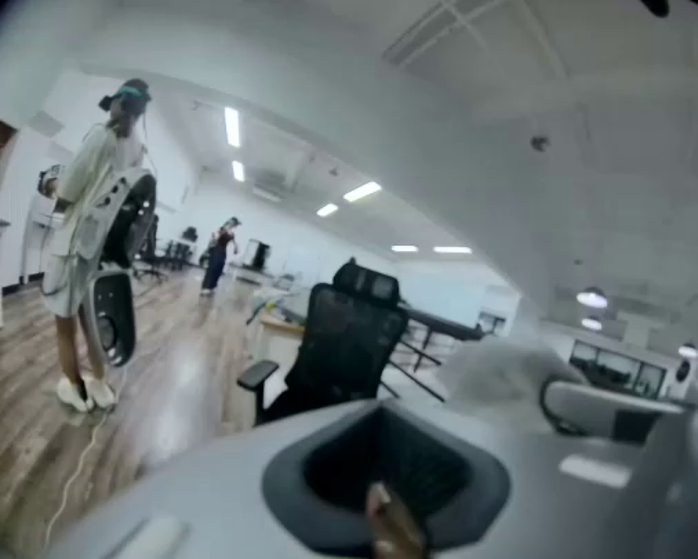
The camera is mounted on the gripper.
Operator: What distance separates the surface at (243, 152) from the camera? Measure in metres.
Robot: 4.162 m
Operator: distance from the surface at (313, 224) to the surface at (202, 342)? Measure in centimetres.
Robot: 472.5 cm
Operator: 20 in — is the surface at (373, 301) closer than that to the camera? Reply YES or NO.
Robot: NO
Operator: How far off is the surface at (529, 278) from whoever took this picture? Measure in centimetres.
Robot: 322.3 cm
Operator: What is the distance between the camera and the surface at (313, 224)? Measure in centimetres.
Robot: 603.2 cm
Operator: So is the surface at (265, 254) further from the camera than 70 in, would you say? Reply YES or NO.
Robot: YES
